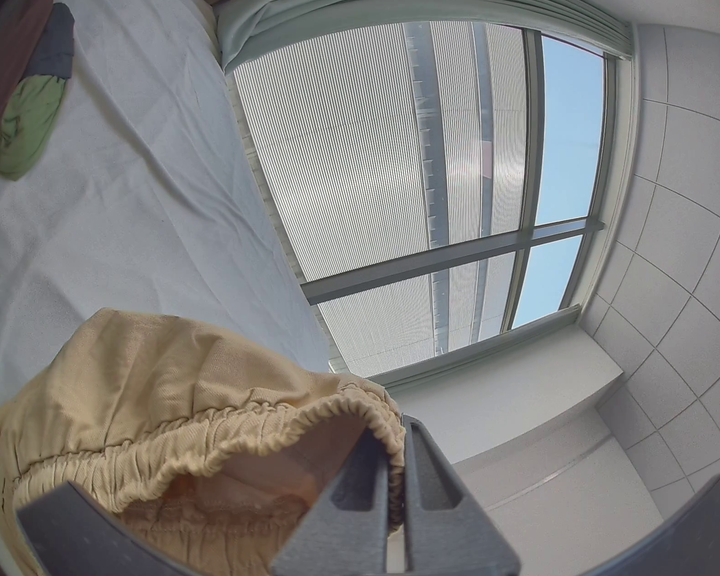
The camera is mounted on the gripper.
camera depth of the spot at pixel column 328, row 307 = 5 ft.
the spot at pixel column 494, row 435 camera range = 5 ft.
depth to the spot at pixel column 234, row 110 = 3 ft.
